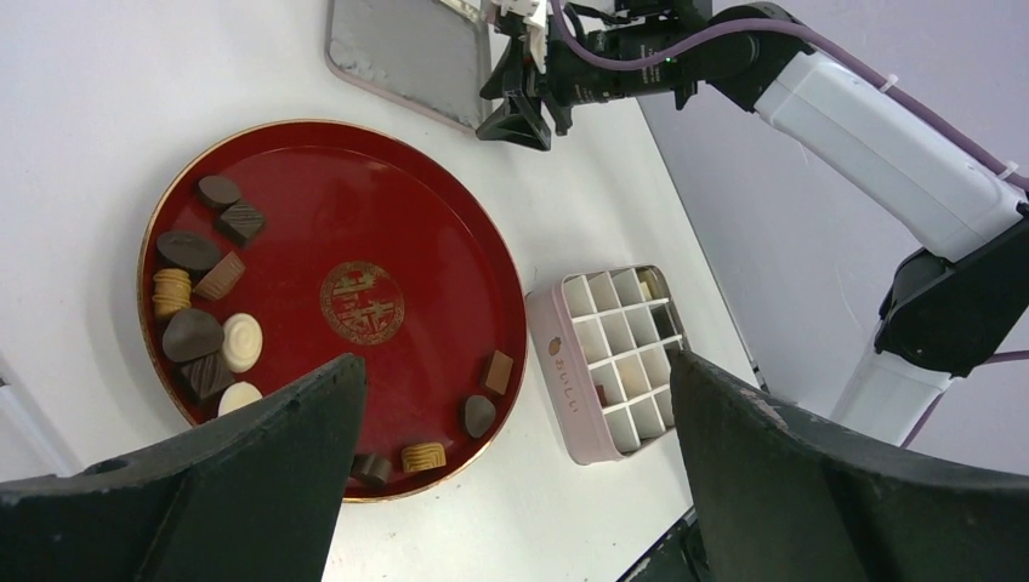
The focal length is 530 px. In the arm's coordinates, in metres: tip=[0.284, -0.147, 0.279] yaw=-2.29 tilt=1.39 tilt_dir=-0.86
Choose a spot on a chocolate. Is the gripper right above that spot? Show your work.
Chocolate: at (194, 336)
Where the gripper would land: (271, 466)
Error right in the picture ≈ -0.064 m
Error up in the picture ≈ 0.069 m
Picture right, in the arm's axes = (cos(yaw), sin(yaw)) = (cos(-2.29), sin(-2.29)) = (-0.659, -0.752)
Picture up, in the arm's axes = (-sin(yaw), cos(yaw)) = (0.752, -0.659)
Move = error right × picture right + error up × picture up = -0.064 × (-0.659, -0.752) + 0.069 × (0.752, -0.659) = (0.094, 0.003) m
New position = tip + move = (0.284, -0.147) + (0.094, 0.003) = (0.378, -0.144) m
Length of the move = √(0.094² + 0.003²) = 0.094 m
Lined up (within 0.02 m)? 0.094 ≥ 0.02, so no
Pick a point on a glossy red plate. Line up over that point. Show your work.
Glossy red plate: at (380, 279)
Where the gripper would land: (271, 466)
Error right in the picture ≈ 0.056 m
Error up in the picture ≈ 0.154 m
Picture right, in the arm's axes = (cos(yaw), sin(yaw)) = (cos(-2.29), sin(-2.29)) = (-0.659, -0.752)
Picture up, in the arm's axes = (-sin(yaw), cos(yaw)) = (0.752, -0.659)
Move = error right × picture right + error up × picture up = 0.056 × (-0.659, -0.752) + 0.154 × (0.752, -0.659) = (0.079, -0.144) m
New position = tip + move = (0.284, -0.147) + (0.079, -0.144) = (0.363, -0.291) m
Length of the move = √(0.079² + (-0.144)²) = 0.164 m
Already lined up (within 0.02 m)? 0.164 ≥ 0.02, so no
